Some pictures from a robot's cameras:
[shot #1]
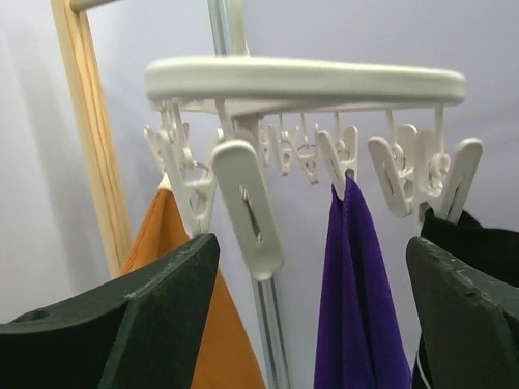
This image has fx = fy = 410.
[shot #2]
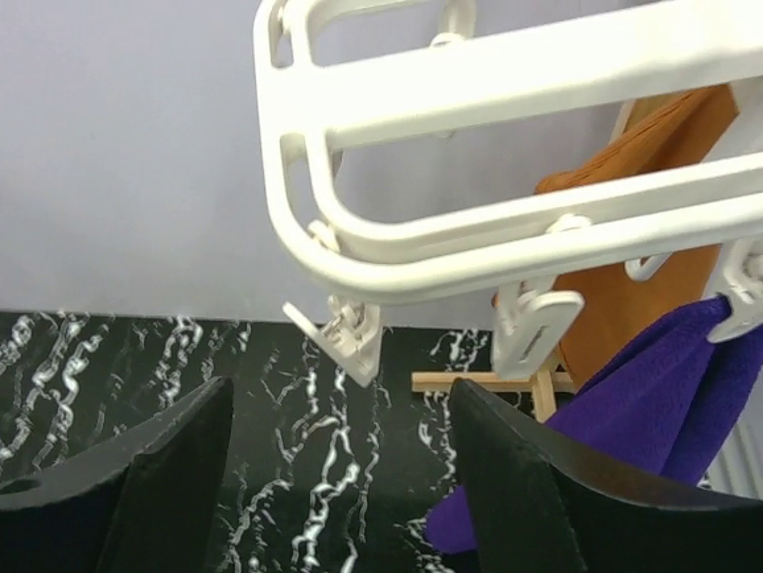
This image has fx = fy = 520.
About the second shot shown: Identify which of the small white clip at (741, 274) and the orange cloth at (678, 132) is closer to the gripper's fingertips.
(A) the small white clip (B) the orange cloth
(A) the small white clip
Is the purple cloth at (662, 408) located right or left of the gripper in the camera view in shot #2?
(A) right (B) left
(A) right
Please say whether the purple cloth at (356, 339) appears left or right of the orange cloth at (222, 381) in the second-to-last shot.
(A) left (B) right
(B) right
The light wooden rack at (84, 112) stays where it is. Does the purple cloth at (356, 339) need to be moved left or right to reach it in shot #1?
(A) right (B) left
(B) left
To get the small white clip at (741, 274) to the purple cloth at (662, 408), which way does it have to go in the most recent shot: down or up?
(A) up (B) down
(B) down
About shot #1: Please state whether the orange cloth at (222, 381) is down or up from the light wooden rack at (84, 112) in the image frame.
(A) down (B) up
(A) down
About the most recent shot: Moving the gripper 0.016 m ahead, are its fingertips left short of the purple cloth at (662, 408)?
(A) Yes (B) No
(A) Yes
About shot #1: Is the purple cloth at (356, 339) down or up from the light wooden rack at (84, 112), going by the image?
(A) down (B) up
(A) down
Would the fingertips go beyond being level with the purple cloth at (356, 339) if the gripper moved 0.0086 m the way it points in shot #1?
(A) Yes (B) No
(B) No
